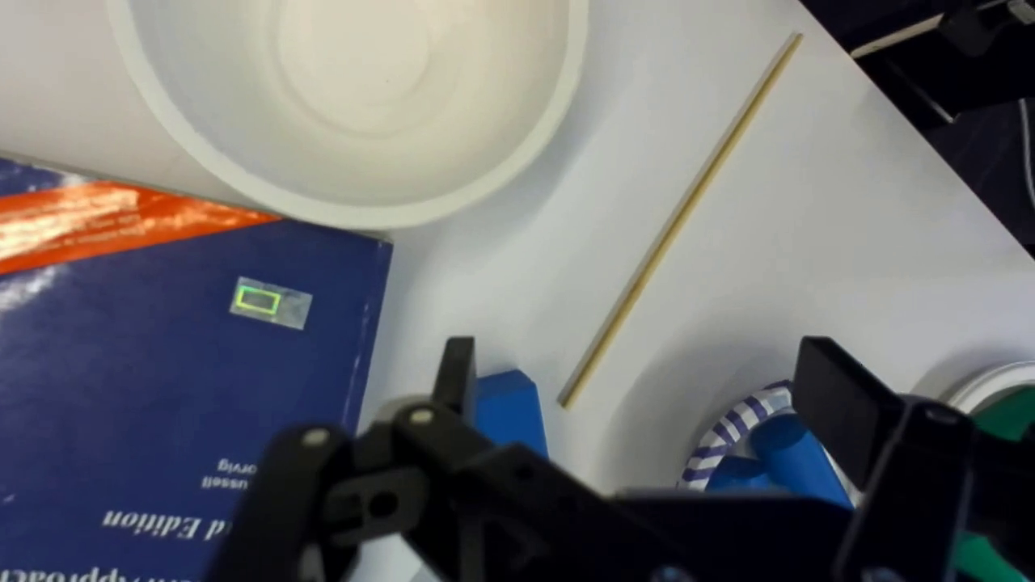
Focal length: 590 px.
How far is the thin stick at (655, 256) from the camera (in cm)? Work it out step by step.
True size ≈ 22.5 cm
Edges: (562, 405), (796, 33)
Apparent size = √((796 − 562)² + (405 − 33)²) = 439 px
Distance from the camera = focal length × true size / apparent size = 590 × 22.5 / 439 = 30.2 cm
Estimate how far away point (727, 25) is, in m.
0.297
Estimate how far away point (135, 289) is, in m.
0.206
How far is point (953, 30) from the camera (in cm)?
24.6
